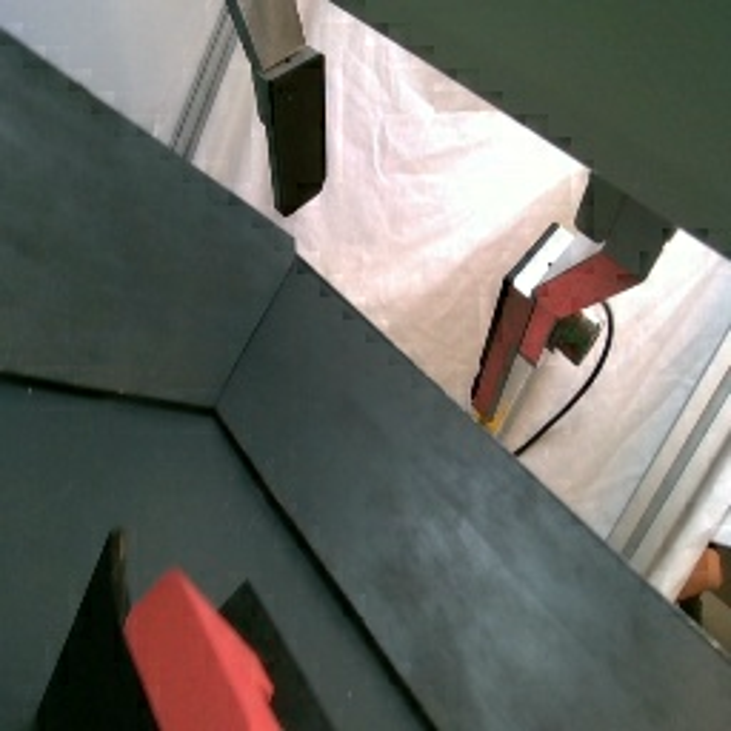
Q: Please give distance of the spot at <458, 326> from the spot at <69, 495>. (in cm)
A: 44.7 cm
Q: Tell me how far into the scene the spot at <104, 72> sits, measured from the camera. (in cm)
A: 85.2 cm
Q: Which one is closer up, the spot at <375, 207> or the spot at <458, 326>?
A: the spot at <458, 326>
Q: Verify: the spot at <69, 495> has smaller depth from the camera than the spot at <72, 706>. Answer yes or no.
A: no
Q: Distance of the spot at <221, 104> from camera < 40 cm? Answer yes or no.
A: no
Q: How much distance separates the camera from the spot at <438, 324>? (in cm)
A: 59.5 cm
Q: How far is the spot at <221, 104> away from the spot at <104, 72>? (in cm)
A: 21.7 cm
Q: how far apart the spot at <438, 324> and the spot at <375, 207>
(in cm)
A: 18.4 cm
